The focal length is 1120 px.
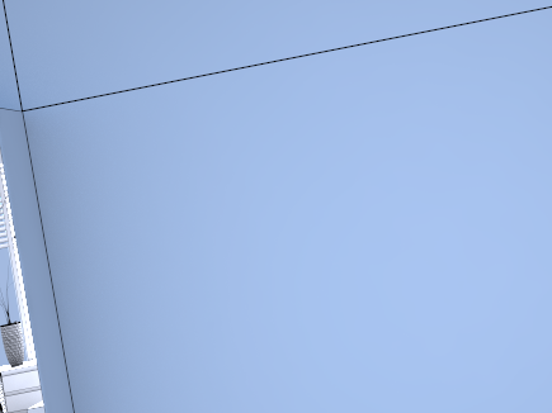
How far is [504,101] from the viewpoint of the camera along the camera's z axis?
5.44 metres

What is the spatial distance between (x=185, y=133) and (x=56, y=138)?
65 cm

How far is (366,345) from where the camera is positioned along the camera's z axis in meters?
5.57

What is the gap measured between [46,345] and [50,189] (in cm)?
77

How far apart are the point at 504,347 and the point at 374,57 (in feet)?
5.15

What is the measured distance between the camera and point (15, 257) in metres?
12.3

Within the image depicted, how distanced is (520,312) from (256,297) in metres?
1.30

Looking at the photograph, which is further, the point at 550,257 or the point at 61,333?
the point at 61,333

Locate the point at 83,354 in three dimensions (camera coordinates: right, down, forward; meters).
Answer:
(-0.94, 0.72, 5.79)

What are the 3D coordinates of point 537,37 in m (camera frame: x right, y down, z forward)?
(1.29, -0.84, 5.41)

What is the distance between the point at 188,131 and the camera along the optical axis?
568 centimetres

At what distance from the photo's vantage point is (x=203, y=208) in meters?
5.68

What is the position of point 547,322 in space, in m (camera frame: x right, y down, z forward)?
(1.33, 0.57, 5.44)

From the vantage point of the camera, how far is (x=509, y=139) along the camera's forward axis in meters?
5.44

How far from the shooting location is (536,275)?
5.44 m

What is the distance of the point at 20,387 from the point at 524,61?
25.3 feet

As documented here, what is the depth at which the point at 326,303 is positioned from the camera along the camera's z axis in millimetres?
5599

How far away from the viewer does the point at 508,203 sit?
5.45m

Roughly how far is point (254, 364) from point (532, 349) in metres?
1.37
